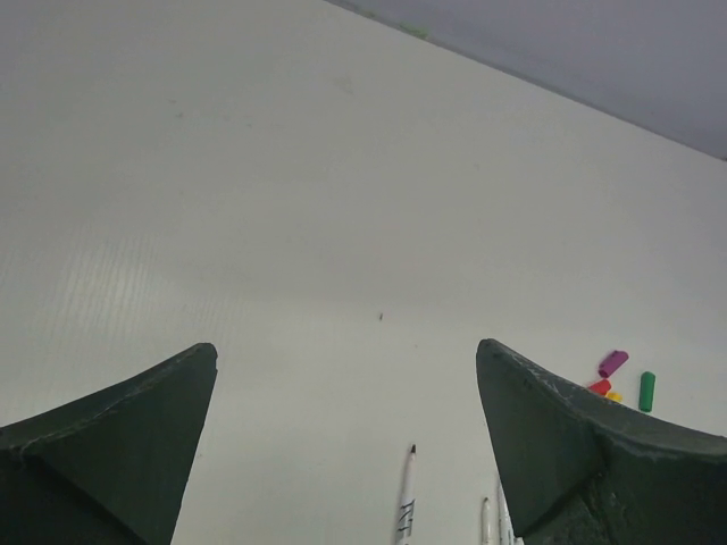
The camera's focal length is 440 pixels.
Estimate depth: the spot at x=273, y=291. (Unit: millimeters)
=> 346 mm
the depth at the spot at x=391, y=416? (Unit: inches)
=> 13.6 in
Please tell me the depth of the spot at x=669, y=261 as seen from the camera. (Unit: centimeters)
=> 56.7 cm
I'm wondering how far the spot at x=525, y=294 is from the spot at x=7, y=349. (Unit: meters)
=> 0.422 m
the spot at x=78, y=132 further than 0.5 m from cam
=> no
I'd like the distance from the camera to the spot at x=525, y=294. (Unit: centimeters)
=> 44.9 cm
